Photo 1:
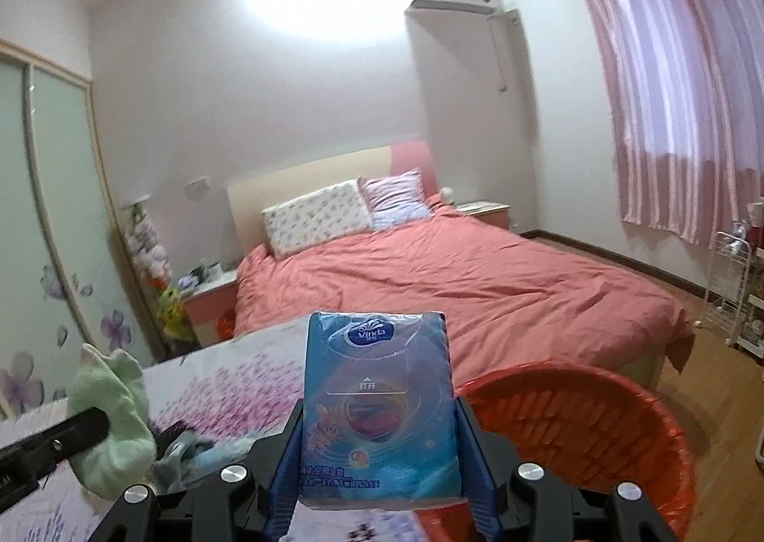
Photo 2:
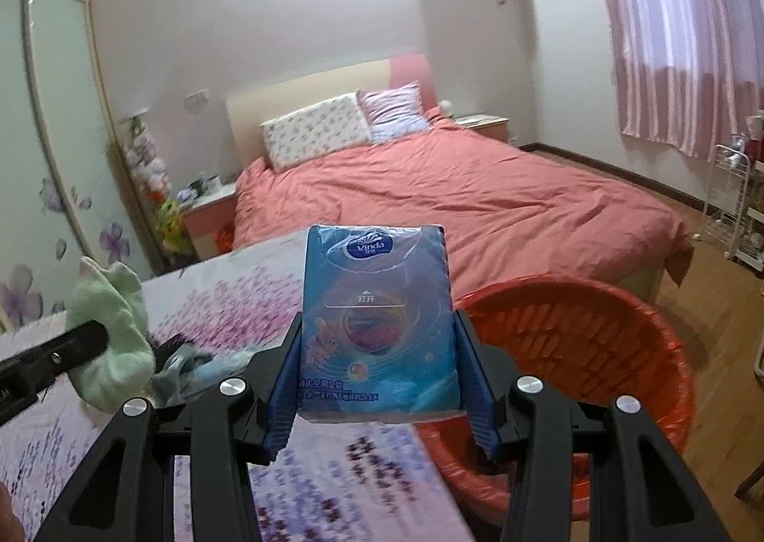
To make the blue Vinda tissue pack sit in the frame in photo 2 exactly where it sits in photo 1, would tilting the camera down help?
no
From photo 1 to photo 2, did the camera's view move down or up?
down
